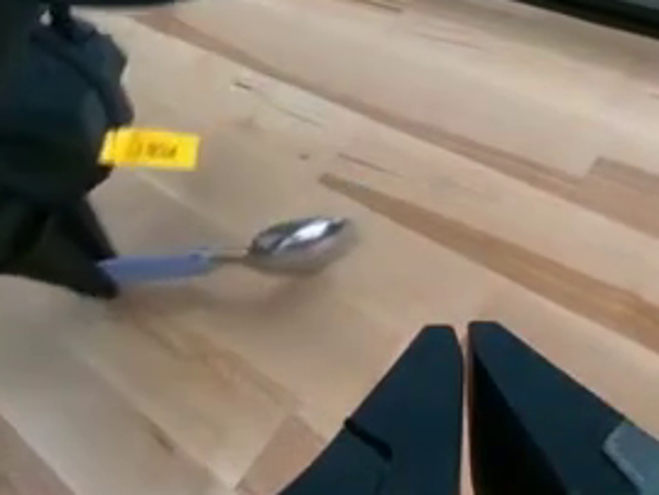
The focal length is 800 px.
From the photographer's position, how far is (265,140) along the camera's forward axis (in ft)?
1.398

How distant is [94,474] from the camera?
14.12 inches

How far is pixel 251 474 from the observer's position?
1.082 feet

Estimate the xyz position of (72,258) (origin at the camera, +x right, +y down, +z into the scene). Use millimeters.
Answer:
(-117, 5, 375)

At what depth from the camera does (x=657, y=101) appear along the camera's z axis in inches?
13.67

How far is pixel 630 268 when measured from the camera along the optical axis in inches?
12.30

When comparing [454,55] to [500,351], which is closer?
[500,351]

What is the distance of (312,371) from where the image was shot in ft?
1.130

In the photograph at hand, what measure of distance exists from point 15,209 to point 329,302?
0.447ft

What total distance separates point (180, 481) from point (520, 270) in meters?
0.168

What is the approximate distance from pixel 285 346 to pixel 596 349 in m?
0.133

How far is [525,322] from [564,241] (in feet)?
0.130

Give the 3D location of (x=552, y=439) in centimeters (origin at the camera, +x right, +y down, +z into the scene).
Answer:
(2.0, 1.7, 7.0)

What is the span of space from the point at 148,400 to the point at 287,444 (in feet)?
0.248

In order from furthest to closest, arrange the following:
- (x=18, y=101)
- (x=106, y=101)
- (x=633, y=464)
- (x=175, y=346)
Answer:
1. (x=175, y=346)
2. (x=106, y=101)
3. (x=18, y=101)
4. (x=633, y=464)

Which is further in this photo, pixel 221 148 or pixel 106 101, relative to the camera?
pixel 221 148

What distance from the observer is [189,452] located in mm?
346

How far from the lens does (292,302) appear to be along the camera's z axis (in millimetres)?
366

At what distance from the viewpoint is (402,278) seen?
350mm

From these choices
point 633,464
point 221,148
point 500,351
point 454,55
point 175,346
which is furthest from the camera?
point 221,148

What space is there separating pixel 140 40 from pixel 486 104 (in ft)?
0.799

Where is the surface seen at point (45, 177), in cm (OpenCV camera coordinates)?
(-10.9, -2.7, 31.6)

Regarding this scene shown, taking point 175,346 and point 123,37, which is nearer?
point 175,346
